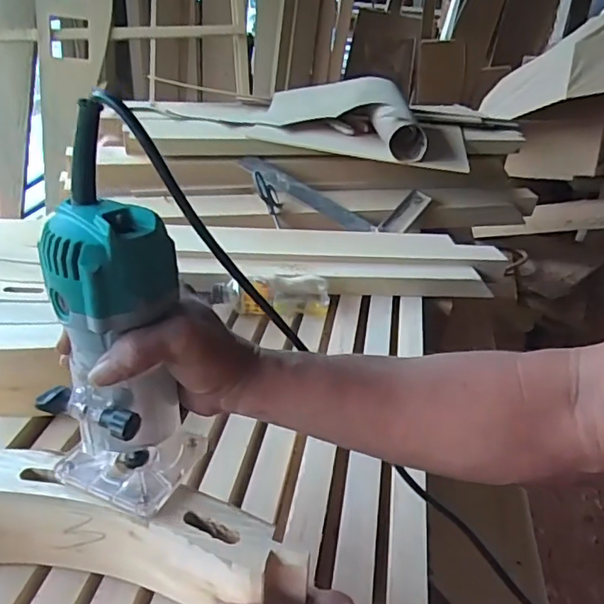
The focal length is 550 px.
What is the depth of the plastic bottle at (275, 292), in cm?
81.2
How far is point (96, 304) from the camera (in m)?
0.338
